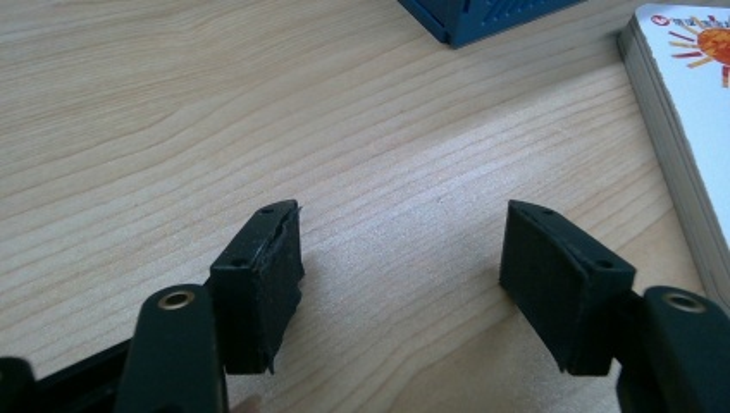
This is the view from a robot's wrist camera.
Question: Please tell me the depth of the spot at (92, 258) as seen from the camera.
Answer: 11.0 cm or so.

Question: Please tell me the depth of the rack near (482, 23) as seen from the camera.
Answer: 15.2 cm or so.

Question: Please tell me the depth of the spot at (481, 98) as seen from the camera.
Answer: 14.2 cm or so.

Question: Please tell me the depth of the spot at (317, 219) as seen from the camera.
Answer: 11.6 cm or so.

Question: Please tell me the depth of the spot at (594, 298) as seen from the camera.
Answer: 6.3 cm or so.

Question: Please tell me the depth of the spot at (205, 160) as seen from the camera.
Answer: 12.8 cm or so.

